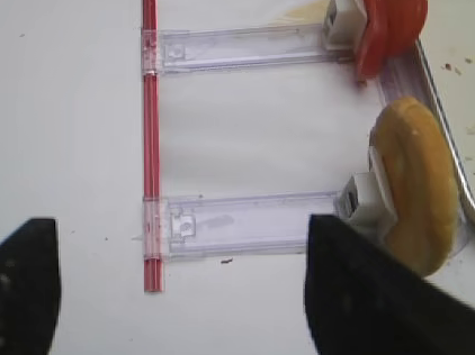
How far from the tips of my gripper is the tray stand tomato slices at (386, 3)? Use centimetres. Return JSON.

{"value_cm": 30.1}

